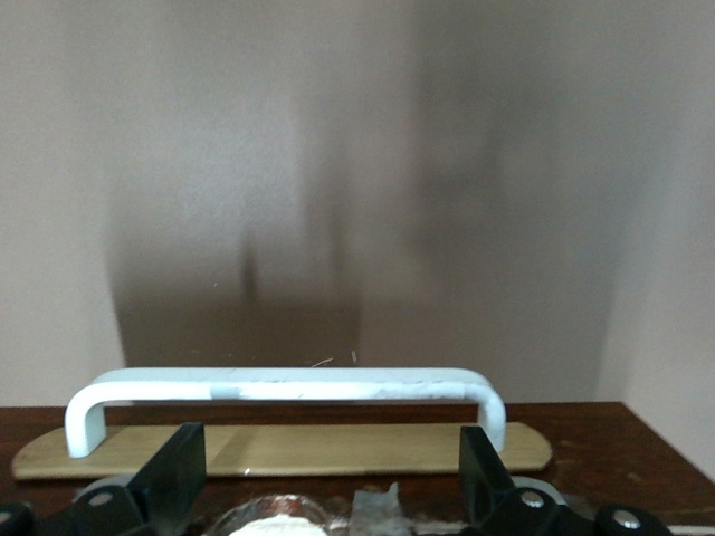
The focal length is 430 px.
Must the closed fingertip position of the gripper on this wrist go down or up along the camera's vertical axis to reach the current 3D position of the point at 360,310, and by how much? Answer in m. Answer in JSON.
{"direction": "up", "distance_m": 0.035}

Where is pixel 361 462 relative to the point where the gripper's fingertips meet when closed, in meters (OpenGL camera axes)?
(0.011, -0.011, -0.002)

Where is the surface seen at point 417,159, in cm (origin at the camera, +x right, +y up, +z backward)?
(3.7, 7.4, -28.1)

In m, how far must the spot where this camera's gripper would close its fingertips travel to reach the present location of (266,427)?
0.04

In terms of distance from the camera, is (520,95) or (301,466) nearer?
(301,466)

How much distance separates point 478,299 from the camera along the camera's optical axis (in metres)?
0.31

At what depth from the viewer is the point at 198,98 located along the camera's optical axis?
265mm

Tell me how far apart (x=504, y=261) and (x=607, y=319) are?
9.4 cm

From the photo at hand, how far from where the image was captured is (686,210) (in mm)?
297

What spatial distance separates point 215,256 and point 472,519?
0.23 metres

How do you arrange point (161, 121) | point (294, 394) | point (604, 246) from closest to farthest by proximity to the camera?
point (294, 394)
point (161, 121)
point (604, 246)

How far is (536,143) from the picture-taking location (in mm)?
280

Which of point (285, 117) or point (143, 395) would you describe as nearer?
point (143, 395)

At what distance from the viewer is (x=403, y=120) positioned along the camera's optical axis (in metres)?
0.27

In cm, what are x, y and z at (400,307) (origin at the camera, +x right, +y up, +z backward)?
(2.8, -2.5, -31.2)

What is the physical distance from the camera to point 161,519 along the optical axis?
0.390 ft

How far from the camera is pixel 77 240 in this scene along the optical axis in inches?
11.33

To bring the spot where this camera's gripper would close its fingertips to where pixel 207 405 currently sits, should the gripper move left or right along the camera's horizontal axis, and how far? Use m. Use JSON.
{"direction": "left", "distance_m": 0.059}

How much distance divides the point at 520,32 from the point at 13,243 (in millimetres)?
353

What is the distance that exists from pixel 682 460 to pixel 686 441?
0.751 ft

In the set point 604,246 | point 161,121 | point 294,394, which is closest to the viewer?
point 294,394

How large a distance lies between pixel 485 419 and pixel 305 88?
0.699 feet

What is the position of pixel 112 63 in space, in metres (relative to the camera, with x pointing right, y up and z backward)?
(-0.149, 0.126, -0.257)

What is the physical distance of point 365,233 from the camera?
0.966 ft

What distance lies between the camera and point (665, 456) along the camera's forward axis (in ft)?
0.60

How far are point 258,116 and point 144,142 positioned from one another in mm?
74
